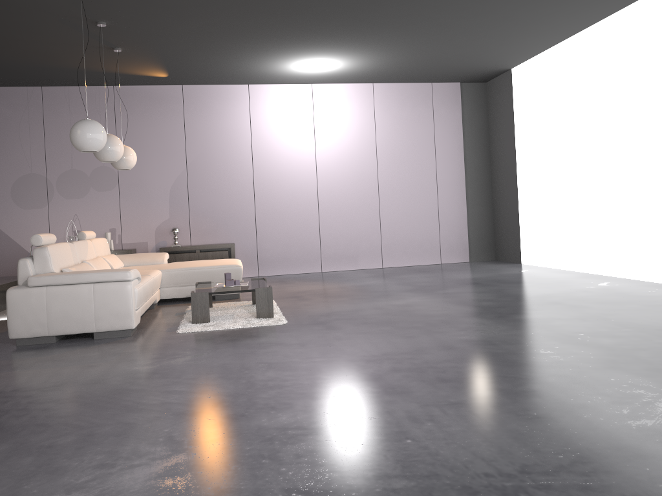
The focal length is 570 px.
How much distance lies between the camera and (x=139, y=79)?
8.28 meters

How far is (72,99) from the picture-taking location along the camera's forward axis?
27.7ft

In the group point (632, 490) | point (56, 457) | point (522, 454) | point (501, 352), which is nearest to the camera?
point (632, 490)

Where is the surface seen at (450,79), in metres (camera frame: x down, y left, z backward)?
(-2.28, -1.94, -9.26)

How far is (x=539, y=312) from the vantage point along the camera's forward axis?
4673 millimetres

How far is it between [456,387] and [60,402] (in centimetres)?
199

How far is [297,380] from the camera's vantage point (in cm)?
308

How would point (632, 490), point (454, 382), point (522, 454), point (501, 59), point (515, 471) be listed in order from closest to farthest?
point (632, 490)
point (515, 471)
point (522, 454)
point (454, 382)
point (501, 59)

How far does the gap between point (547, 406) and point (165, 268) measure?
4.78m

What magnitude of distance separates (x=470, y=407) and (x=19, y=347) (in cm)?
353

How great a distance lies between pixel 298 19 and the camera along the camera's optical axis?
613 centimetres

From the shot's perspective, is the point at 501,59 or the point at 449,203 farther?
the point at 449,203

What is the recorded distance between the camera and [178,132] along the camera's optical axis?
28.6ft

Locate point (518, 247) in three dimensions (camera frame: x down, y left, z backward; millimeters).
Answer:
(423, -2904, -8854)

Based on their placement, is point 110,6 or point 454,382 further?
point 110,6

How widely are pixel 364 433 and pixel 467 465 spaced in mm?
476

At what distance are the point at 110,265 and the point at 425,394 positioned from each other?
4.56 meters

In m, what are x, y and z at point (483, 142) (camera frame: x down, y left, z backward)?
(-1.30, -2.56, -9.62)

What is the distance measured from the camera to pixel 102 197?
27.9ft

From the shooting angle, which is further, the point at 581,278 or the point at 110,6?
the point at 581,278

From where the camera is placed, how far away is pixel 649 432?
215 centimetres

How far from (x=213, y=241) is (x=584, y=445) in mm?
7283

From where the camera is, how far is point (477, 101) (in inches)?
378
